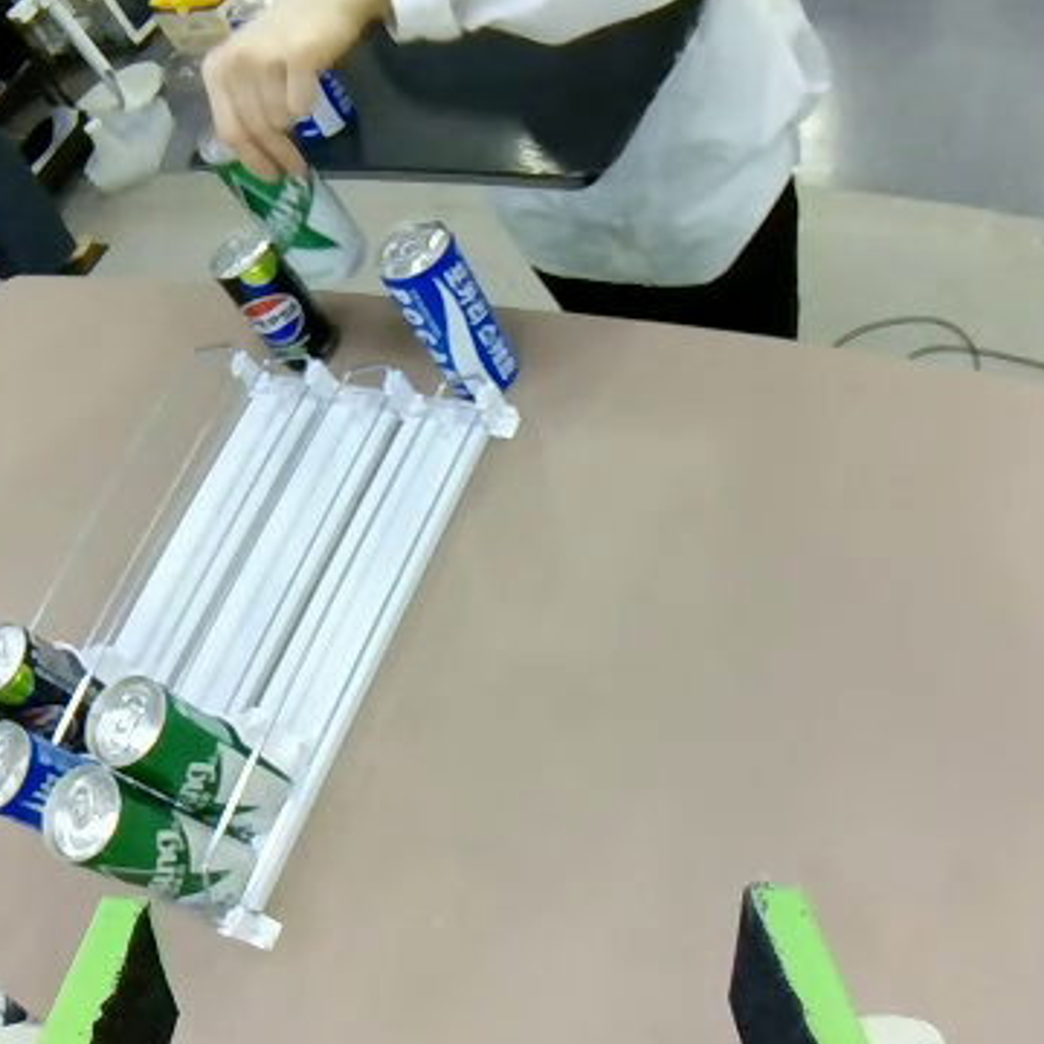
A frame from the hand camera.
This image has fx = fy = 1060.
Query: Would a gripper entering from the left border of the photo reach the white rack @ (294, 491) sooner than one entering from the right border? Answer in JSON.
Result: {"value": "yes"}
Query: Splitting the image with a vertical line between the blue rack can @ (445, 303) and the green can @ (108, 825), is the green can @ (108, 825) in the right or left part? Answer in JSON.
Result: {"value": "left"}
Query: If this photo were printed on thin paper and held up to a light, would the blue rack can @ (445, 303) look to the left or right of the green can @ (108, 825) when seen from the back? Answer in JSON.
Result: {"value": "left"}
